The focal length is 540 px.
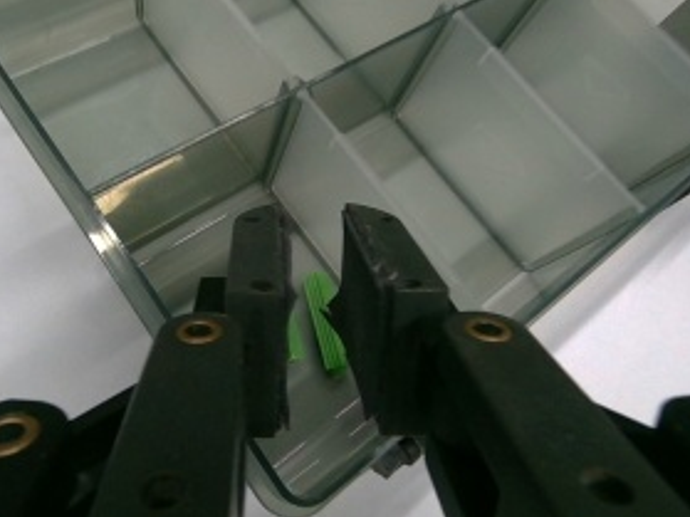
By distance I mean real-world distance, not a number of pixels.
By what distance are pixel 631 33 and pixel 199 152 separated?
12.5 centimetres

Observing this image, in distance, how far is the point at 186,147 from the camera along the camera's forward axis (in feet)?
0.328

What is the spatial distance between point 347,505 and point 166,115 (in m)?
0.111

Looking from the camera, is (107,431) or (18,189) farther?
(18,189)

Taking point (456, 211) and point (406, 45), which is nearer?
point (406, 45)

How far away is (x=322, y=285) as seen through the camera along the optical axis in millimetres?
135

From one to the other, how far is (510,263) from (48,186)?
129 millimetres

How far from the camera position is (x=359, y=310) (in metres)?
0.085

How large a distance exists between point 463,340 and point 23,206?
11.3cm

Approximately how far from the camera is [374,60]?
12.5 cm

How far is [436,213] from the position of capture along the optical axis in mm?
160

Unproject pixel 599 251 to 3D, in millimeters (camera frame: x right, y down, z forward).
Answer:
(54, -2, 122)

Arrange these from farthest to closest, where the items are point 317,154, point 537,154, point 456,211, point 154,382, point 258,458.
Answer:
point 456,211, point 537,154, point 317,154, point 258,458, point 154,382

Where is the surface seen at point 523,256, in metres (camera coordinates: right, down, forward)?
(0.050, -0.001, 0.159)

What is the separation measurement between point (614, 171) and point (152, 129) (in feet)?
0.467

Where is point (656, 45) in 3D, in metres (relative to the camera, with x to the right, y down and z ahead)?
(0.082, -0.057, 0.153)

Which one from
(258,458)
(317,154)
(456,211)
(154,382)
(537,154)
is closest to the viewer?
(154,382)

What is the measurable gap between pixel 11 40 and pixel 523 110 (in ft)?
0.450

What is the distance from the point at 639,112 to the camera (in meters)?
0.165

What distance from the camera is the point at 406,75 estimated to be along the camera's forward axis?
0.485 feet

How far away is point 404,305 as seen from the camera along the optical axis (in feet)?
0.246

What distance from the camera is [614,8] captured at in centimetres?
15.5

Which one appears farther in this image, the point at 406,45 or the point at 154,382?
the point at 406,45
